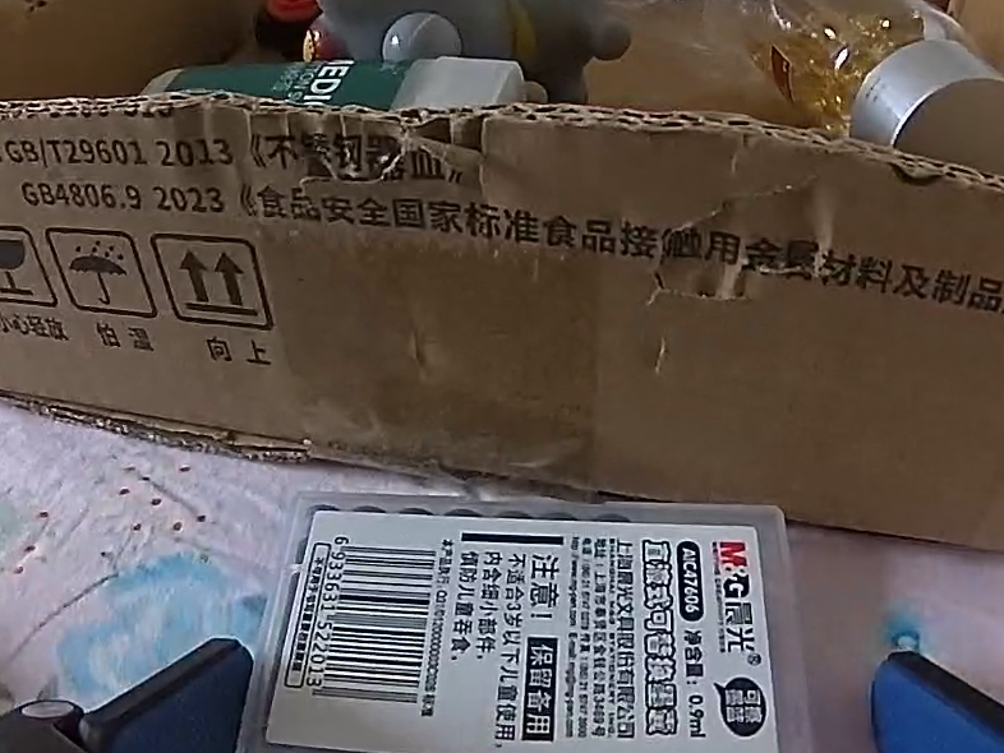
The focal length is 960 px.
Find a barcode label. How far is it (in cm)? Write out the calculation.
Pixel: (377, 601)
Opposite edges: (314, 615), (431, 630)
Size in the image = √((431 − 314)² + (630 − 615)²) = 118 px
Physical size ≈ 1.9 cm
Distance = focal length × physical size ÷ size in the image = 960 × 1.9 ÷ 118 = 15.5 cm
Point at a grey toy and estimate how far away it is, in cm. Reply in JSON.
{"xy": [405, 3], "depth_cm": 19.3}
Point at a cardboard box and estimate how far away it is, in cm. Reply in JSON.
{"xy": [625, 303], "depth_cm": 14.1}
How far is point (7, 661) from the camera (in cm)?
15.1
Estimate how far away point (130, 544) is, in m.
0.171
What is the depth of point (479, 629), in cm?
14.9
